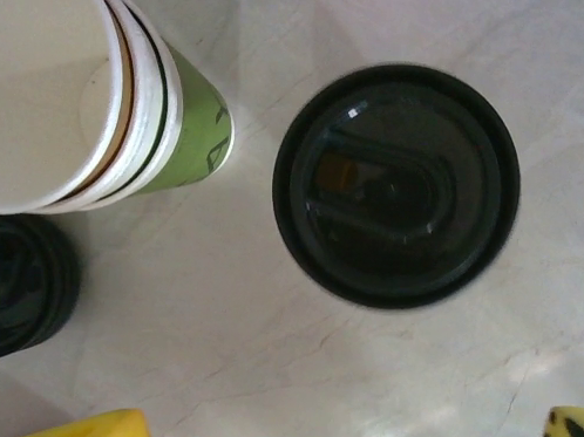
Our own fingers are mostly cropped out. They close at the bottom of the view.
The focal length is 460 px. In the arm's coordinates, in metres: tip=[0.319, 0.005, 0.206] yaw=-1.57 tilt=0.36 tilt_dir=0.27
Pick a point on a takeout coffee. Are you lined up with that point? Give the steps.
Takeout coffee: pixel (396, 185)
Going straight down, the gripper lands at: (375, 282)
Error right in the picture ≈ 0.011 m
Error up in the picture ≈ 0.053 m
Picture right, in the arm's axes = (cos(yaw), sin(yaw)) = (cos(-1.57), sin(-1.57)) = (0.001, -1.000)
Picture up, in the arm's axes = (-sin(yaw), cos(yaw)) = (1.000, 0.001)
Move = error right × picture right + error up × picture up = 0.011 × (0.001, -1.000) + 0.053 × (1.000, 0.001) = (0.053, -0.011) m
New position = tip + move = (0.319, 0.005) + (0.053, -0.011) = (0.372, -0.006) m
Length of the move = √(0.053² + (-0.011)²) = 0.054 m
Lined up (within 0.02 m)? 0.054 ≥ 0.02, so no
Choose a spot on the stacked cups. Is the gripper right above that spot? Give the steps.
Stacked cups: pixel (74, 94)
Going straight down, the gripper lands at: (375, 282)
Error right in the picture ≈ -0.144 m
Error up in the picture ≈ 0.103 m
Picture right, in the arm's axes = (cos(yaw), sin(yaw)) = (cos(-1.57), sin(-1.57)) = (0.001, -1.000)
Picture up, in the arm's axes = (-sin(yaw), cos(yaw)) = (1.000, 0.001)
Move = error right × picture right + error up × picture up = -0.144 × (0.001, -1.000) + 0.103 × (1.000, 0.001) = (0.103, 0.144) m
New position = tip + move = (0.319, 0.005) + (0.103, 0.144) = (0.422, 0.149) m
Length of the move = √(0.103² + 0.144²) = 0.177 m
Lined up (within 0.02 m)? 0.177 ≥ 0.02, so no
